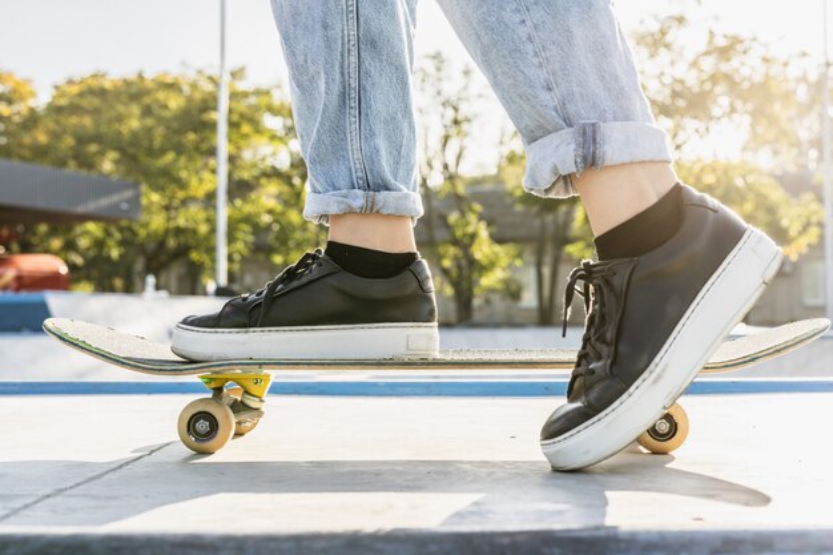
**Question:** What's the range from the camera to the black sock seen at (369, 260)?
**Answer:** 1.41 m

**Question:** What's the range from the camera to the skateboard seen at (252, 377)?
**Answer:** 1.56 m

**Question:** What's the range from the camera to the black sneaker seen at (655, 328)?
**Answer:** 1.25 m

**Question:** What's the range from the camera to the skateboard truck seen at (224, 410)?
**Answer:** 1.46 m

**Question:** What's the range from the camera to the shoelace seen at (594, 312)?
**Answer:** 1.30 m

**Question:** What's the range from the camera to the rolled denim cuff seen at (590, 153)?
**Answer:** 1.25 m

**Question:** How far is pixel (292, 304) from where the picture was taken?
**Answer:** 1.41 m

